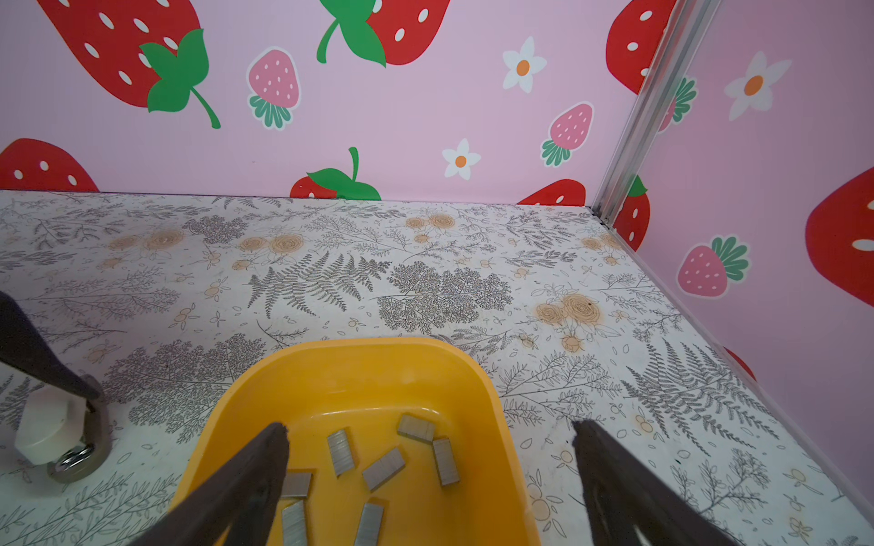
does the gripper's pointing line pass within 2.9 centimeters of the yellow tray at [378, 345]
Options: Yes | No
Answer: No
What is the remaining forward travel for the fingers to reach the yellow tray at [378, 345]?
Options: 5.7 centimeters | 10.4 centimeters | 3.1 centimeters
Answer: 10.4 centimeters
